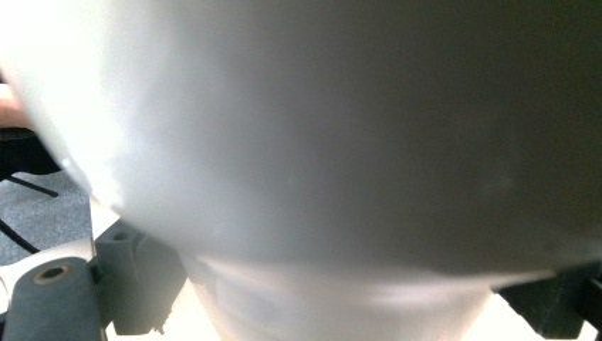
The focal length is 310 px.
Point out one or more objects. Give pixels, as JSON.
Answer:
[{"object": "tumbler", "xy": [334, 142]}]

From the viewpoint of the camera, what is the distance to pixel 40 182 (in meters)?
1.48

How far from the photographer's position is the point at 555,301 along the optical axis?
0.07 m

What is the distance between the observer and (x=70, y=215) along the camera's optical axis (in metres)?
1.32

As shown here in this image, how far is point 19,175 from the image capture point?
4.798 ft

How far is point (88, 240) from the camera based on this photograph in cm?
37.6

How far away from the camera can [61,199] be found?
1392 millimetres

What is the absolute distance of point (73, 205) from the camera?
1367mm

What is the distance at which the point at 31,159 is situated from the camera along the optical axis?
1.28 m

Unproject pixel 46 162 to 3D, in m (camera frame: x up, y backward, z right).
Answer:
(0.032, -1.302, -1.081)

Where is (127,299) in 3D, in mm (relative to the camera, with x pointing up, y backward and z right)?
(-31, -73, -41)
